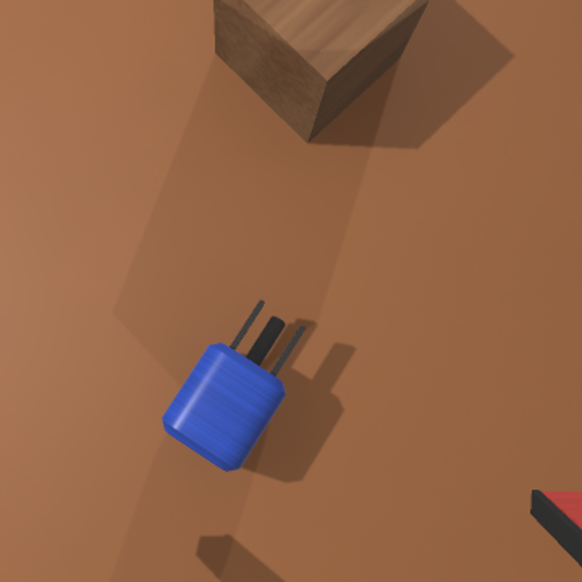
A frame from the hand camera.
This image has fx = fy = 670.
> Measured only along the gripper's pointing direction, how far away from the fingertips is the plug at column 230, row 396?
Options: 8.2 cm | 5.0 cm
5.0 cm
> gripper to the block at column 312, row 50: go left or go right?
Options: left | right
right
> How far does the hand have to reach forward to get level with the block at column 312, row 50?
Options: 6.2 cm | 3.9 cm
6.2 cm
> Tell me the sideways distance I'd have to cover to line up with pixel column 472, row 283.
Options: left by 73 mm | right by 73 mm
right by 73 mm
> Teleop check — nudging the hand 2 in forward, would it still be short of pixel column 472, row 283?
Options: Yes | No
Yes
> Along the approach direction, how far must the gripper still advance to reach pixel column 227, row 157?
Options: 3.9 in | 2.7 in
3.9 in
